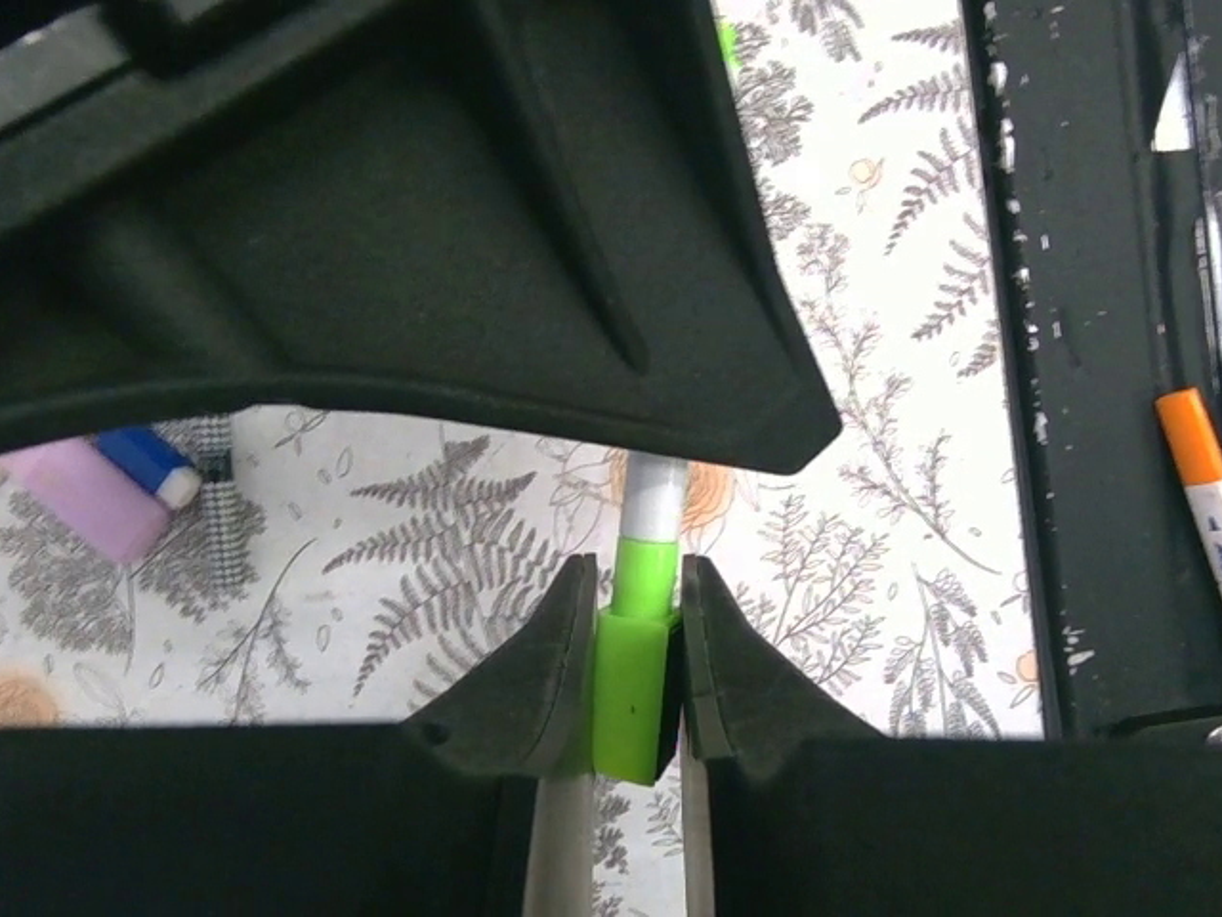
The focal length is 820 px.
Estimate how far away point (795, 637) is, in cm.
27.6
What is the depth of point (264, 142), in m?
0.077
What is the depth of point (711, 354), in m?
0.109
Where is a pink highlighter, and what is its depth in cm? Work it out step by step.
Position in the image: (75, 482)
Opposite edges: (59, 520), (109, 462)
Size in the image = √((109 - 59)² + (520 - 462)²) = 77 px
Physical size ≈ 2.3 cm
Distance from the camera = focal length × physical size / size in the image = 820 × 2.3 / 77 = 24.5 cm
